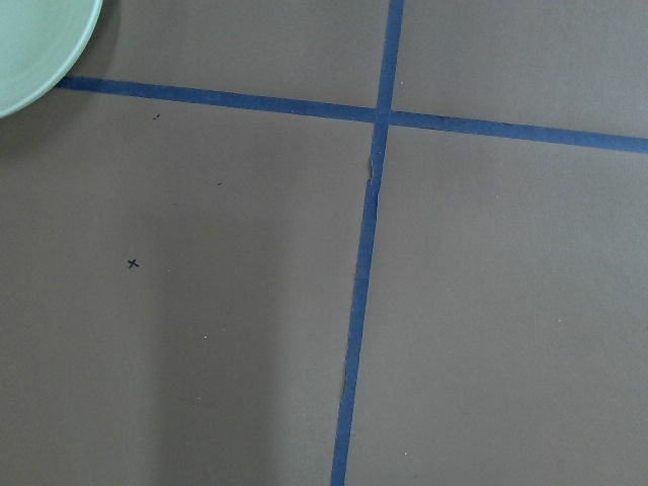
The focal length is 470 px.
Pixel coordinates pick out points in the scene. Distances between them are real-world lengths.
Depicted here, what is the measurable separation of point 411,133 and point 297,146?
0.269 feet

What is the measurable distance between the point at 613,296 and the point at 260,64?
0.302 m

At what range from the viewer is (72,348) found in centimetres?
34.8

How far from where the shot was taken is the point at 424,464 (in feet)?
1.137

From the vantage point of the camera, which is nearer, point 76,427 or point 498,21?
point 498,21

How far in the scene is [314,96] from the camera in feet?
1.091

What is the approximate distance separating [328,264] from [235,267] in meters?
0.068

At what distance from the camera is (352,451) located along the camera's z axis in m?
0.347

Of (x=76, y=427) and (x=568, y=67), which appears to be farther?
(x=76, y=427)

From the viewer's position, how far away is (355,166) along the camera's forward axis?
1.099 ft

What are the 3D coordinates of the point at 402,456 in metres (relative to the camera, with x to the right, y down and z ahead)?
(0.057, 0.159, 0.347)

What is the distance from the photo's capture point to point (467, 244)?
13.26 inches

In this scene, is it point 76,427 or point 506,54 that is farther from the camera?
point 76,427

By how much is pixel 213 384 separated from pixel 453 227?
0.210m

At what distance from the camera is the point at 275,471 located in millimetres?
350

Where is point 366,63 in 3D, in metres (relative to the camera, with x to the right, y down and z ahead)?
(0.029, -0.126, 0.330)

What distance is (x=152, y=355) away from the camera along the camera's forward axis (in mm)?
347

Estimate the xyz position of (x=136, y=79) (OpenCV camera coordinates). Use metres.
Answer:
(-0.135, -0.116, 0.334)

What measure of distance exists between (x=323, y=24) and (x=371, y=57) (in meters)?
0.040

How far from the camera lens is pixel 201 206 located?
1.113 ft

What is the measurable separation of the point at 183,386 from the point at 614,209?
338 millimetres
